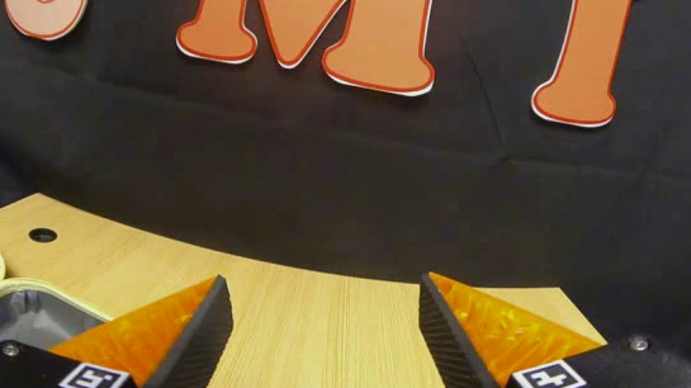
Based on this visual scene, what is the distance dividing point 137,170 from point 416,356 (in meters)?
0.454

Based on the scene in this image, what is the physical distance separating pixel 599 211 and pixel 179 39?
2.063 feet

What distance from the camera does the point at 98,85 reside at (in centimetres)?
46.4

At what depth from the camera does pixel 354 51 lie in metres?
0.423

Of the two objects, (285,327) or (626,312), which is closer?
(285,327)

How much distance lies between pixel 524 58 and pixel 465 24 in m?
0.086

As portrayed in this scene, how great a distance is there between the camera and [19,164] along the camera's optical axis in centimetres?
54.9

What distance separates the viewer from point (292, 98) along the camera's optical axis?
0.459 metres

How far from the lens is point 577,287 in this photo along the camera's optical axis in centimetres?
59.3

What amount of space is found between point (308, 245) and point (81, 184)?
1.215 ft

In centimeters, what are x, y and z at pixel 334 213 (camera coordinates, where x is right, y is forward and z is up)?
(-1.4, 53.4, -3.0)

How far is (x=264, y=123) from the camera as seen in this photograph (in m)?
0.476

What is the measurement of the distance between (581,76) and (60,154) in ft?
2.475

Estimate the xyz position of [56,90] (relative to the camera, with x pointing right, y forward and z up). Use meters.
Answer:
(-0.427, 0.472, 0.147)

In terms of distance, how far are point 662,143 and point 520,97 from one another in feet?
0.867

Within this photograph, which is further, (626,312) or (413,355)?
(626,312)

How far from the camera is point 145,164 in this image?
51.8 cm

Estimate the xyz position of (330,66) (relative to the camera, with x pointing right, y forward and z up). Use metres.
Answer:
(-0.016, 0.432, 0.160)

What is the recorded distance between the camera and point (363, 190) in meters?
0.514

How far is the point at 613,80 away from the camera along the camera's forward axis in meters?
0.423
